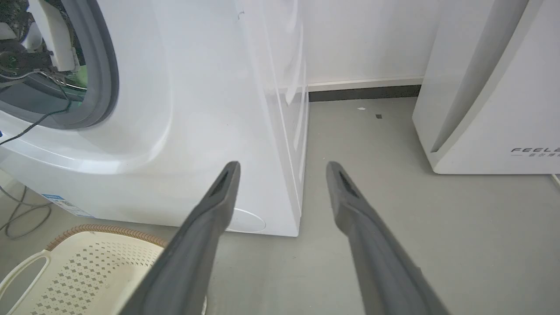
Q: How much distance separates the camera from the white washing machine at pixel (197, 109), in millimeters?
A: 217 millimeters
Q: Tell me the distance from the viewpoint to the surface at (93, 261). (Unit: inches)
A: 16.9 inches
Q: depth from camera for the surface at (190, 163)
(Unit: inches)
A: 11.4 inches
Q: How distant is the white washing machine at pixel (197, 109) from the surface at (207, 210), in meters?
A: 0.163 meters
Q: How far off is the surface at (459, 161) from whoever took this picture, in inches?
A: 17.6 inches
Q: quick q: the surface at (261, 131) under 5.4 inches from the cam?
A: no
